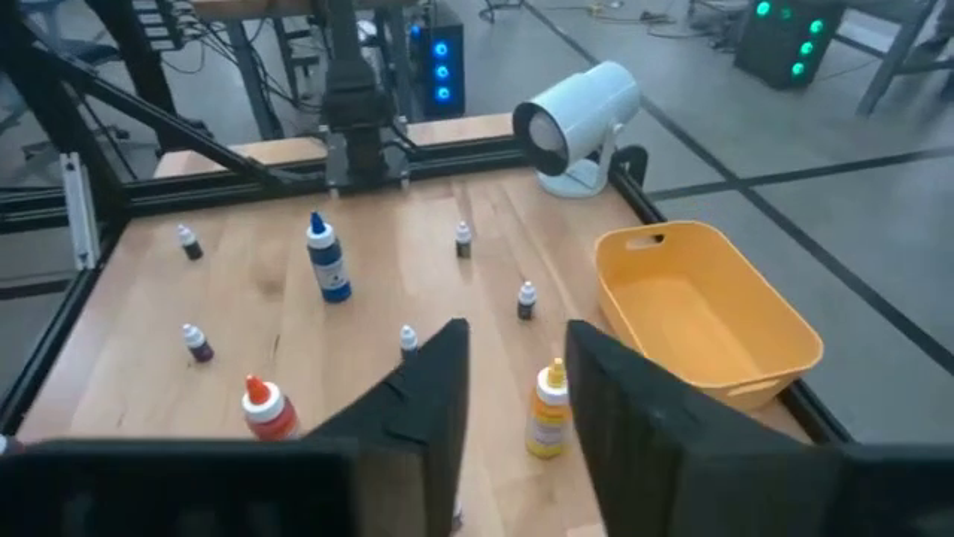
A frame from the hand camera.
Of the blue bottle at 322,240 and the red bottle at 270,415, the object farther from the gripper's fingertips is the blue bottle.
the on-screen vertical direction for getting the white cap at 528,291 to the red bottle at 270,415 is down
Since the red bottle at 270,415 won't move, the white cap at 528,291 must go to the left in the image to meet it.
